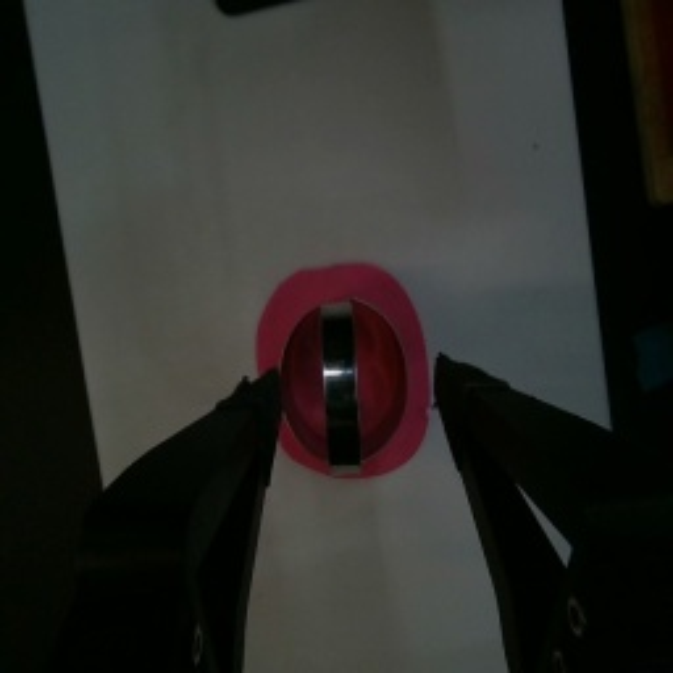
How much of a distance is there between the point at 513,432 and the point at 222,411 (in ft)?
0.238

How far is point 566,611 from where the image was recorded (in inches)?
3.03

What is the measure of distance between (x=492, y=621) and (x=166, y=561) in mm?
228

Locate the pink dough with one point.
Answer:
(295, 411)

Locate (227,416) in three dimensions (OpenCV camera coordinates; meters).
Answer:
(-0.028, 0.016, 0.107)

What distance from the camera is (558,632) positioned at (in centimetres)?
8.0

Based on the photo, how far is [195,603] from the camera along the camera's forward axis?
75 millimetres

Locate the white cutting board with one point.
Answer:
[316,159]

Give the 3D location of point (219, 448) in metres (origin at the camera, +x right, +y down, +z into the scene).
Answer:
(-0.026, 0.019, 0.092)

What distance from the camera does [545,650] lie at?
86 mm

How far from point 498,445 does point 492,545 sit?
2.2 cm

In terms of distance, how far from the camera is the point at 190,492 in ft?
0.252

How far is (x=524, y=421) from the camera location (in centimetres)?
9.4

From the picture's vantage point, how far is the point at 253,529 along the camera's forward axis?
0.370 ft

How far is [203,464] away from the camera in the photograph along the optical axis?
86 mm
